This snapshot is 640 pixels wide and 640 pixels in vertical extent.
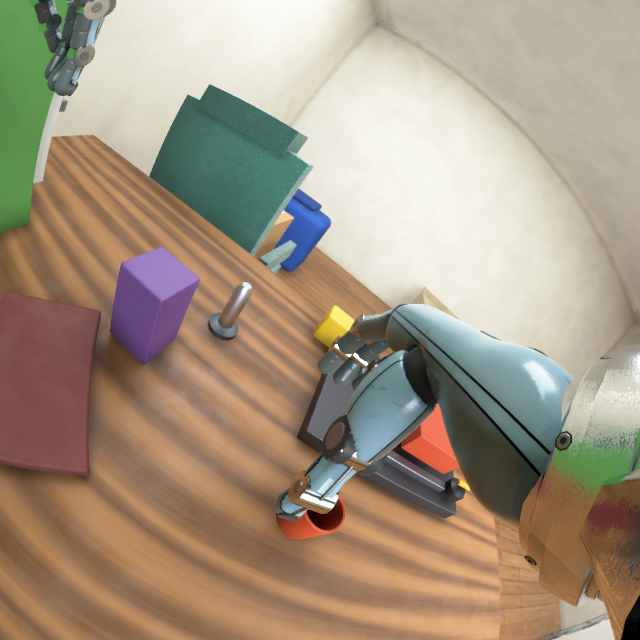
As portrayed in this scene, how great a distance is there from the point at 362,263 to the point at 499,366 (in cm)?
312.6

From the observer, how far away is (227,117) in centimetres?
52.1

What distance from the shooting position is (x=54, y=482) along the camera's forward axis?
0.414 ft

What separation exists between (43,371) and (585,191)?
3674 mm

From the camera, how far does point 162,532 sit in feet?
0.529

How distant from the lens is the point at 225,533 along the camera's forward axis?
0.194 m

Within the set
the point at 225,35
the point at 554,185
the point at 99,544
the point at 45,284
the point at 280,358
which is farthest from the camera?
the point at 554,185

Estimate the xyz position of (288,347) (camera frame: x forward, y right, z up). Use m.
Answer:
(0.437, -0.049, -0.043)

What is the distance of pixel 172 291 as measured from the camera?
0.228m

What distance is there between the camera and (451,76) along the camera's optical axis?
1904 mm

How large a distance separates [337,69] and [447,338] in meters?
3.364

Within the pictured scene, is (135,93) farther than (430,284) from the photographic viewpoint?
No

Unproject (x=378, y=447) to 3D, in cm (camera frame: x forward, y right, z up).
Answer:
(10.5, 2.4, -5.2)

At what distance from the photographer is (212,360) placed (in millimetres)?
329

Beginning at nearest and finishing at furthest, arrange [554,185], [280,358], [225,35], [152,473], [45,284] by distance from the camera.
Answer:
[152,473]
[45,284]
[280,358]
[225,35]
[554,185]

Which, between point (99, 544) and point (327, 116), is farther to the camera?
point (327, 116)

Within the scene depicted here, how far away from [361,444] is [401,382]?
0.031m

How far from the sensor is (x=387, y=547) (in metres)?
0.267

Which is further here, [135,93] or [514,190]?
[514,190]

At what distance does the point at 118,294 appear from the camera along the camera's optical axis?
0.739 feet

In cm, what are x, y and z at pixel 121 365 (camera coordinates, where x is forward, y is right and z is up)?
(24.3, -20.9, -4.8)

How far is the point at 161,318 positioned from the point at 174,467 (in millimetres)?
140

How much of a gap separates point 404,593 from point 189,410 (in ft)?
1.136
